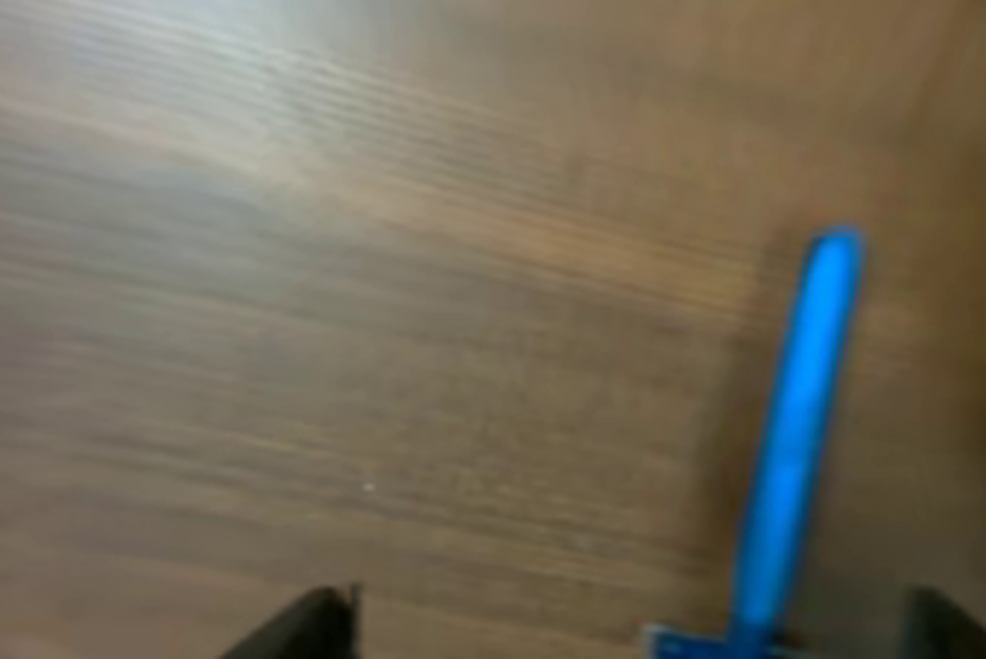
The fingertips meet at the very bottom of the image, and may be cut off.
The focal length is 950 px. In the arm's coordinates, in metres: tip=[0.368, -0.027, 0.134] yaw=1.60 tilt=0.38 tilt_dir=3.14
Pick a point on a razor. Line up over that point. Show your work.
Razor: at (782, 467)
Where the gripper would land: (625, 390)
Offset right in the picture: about 0.038 m
Offset up in the picture: about -0.016 m
Picture right, in the arm's axes = (cos(yaw), sin(yaw)) = (cos(1.60), sin(1.60)) = (-0.029, 1.000)
Picture up, in the arm's axes = (-sin(yaw), cos(yaw)) = (-1.000, -0.029)
Move = offset right * picture right + offset up * picture up = 0.038 * (-0.029, 1.000) + (-0.016) * (-1.000, -0.029) = (0.015, 0.038) m
New position = tip + move = (0.368, -0.027) + (0.015, 0.038) = (0.383, 0.011) m
Length of the move = sqrt(0.015^2 + 0.038^2) = 0.041 m
Lined up already (within 0.02 m)? 0.041 >= 0.02, so no
